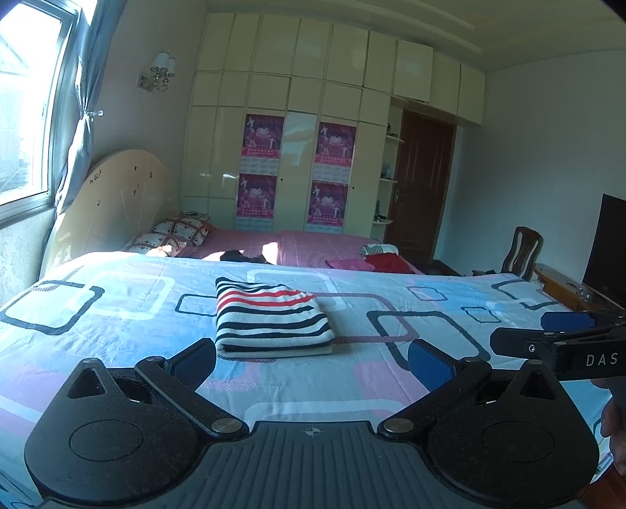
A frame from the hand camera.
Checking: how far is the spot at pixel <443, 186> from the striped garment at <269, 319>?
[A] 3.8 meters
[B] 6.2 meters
A
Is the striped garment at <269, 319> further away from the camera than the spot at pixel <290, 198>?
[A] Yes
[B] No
B
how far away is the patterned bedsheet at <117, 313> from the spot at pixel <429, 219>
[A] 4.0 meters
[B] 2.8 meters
A
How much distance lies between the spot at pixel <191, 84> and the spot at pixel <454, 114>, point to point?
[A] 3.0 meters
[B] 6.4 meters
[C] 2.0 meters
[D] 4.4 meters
A
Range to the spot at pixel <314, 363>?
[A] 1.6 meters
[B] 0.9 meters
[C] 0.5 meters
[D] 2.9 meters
C
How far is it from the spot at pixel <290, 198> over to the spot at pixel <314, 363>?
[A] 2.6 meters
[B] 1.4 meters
A
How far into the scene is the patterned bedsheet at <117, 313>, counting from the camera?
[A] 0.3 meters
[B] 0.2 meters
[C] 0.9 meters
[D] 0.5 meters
D
